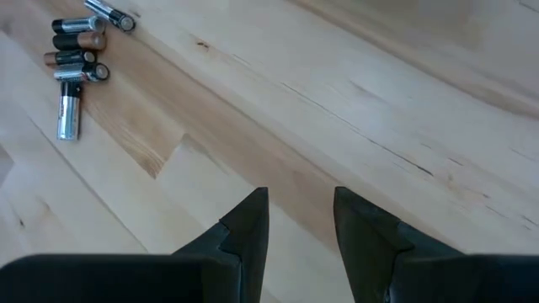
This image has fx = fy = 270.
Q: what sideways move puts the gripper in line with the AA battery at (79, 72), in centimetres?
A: left 17.0
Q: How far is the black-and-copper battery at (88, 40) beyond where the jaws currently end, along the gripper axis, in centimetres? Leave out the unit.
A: 14.6
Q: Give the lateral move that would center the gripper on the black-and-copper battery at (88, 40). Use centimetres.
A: left 16.4
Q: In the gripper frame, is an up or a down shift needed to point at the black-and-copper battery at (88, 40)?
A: up
